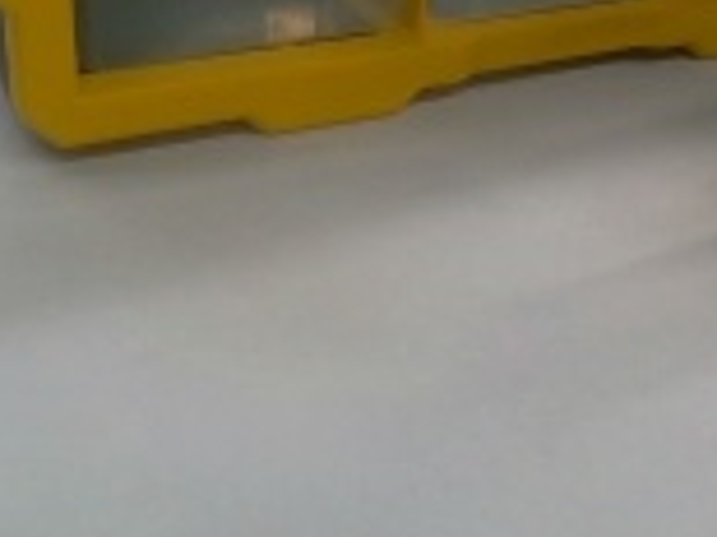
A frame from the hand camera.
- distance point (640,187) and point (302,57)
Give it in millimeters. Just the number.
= 113
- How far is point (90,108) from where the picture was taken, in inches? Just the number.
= 11.4
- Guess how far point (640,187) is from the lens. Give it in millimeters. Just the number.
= 319
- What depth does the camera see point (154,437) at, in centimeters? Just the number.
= 21.4
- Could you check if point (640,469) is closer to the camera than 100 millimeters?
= No
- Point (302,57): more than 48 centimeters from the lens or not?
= No
